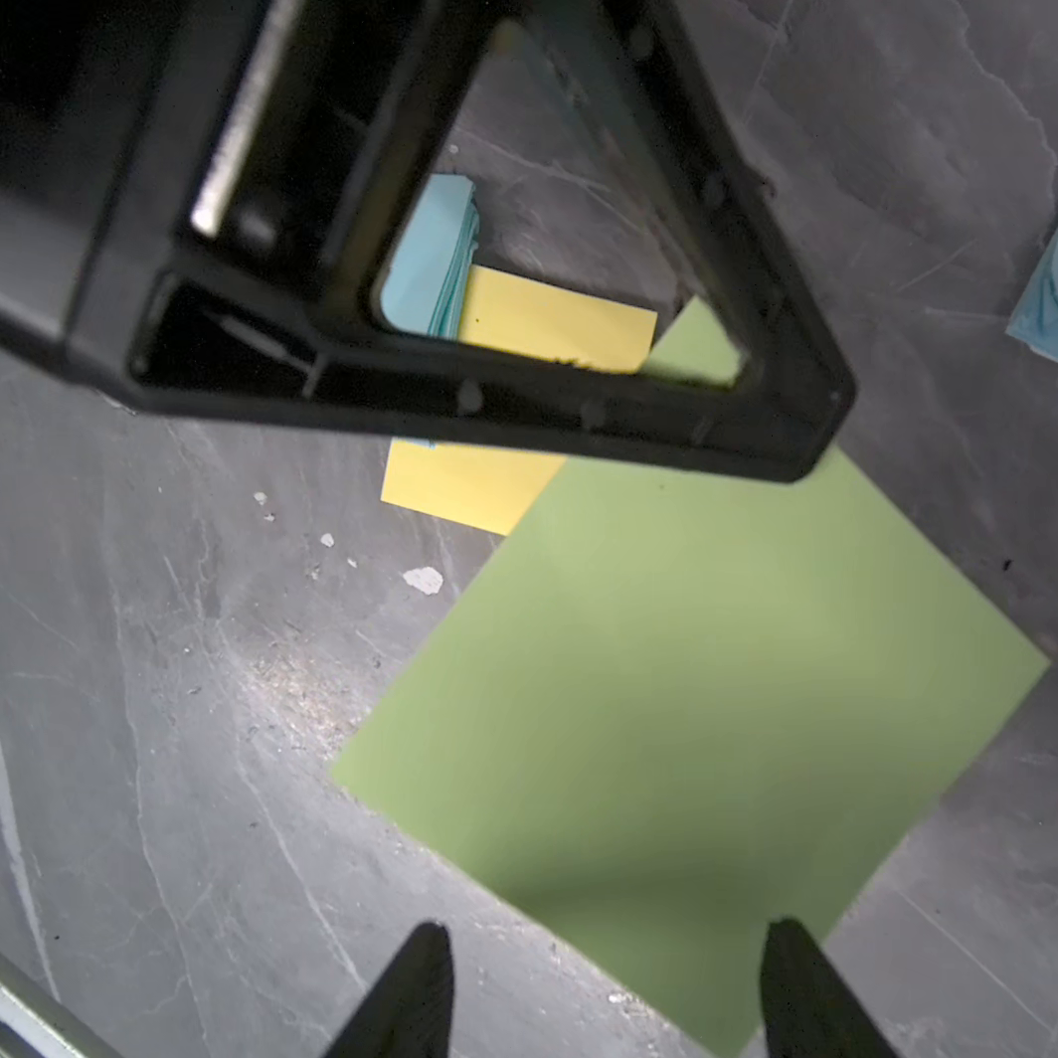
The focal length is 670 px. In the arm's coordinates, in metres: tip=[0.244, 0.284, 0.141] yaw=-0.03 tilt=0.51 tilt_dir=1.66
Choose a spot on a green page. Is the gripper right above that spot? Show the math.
Green page: pixel (712, 679)
Spot straight below the gripper: (592, 949)
Offset right in the image: about 0.017 m
Offset up in the image: about 0.038 m
Image right, in the arm's axes = (cos(yaw), sin(yaw)) = (cos(-0.03), sin(-0.03)) = (1.000, -0.030)
Image up, in the arm's axes = (-sin(yaw), cos(yaw)) = (0.030, 1.000)
Move = offset right * image right + offset up * image up = 0.017 * (1.000, -0.030) + 0.038 * (0.030, 1.000) = (0.018, 0.037) m
Goal = tip + move = (0.244, 0.284) + (0.018, 0.037) = (0.262, 0.321) m
Length of the move = sqrt(0.018^2 + 0.037^2) = 0.041 m
Lined up (within 0.02 m)? 0.041 >= 0.02, so no
